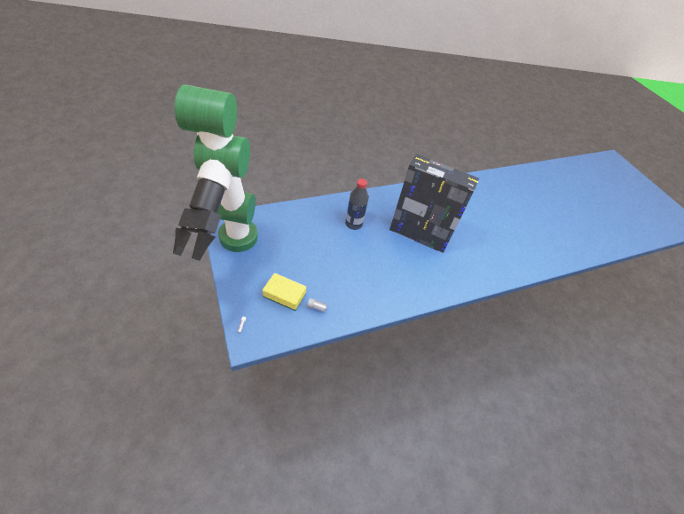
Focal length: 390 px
How far into the scene is the surface at x=363, y=214, counting from the camera?
125 centimeters.

what is distance of the surface at x=404, y=221 to the camera
125 centimeters.

What is the true 3D distance from the bottle @ x=357, y=205 to the box @ x=432, y=202?
23 centimeters.

Checking: how far is the sponge @ x=284, y=291 from my camera right now?
107 centimeters.

